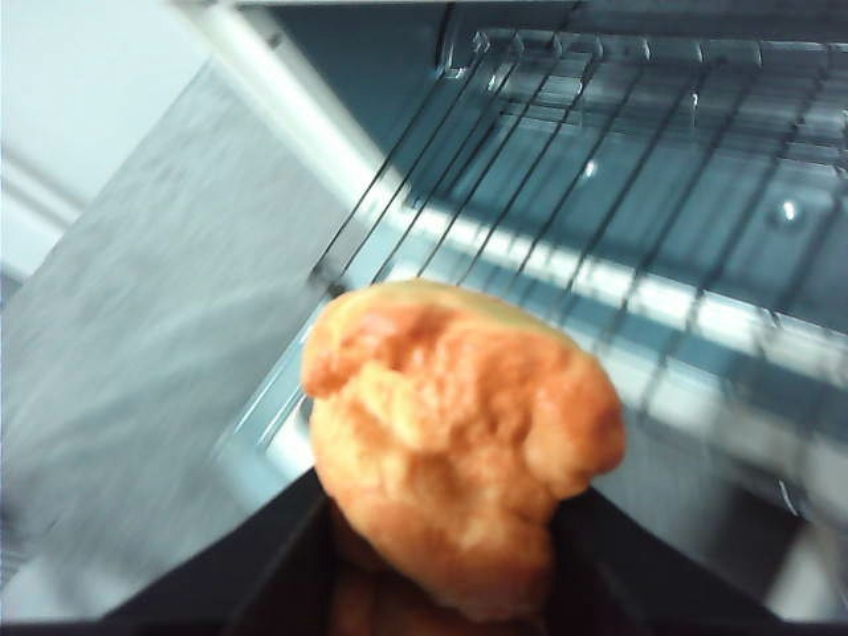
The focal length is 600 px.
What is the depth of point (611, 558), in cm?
7.7
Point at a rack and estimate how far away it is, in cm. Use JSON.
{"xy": [636, 200], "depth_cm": 29.6}
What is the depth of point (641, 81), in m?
0.31
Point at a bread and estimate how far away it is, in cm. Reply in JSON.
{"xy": [457, 463], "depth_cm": 8.2}
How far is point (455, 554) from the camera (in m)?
0.08
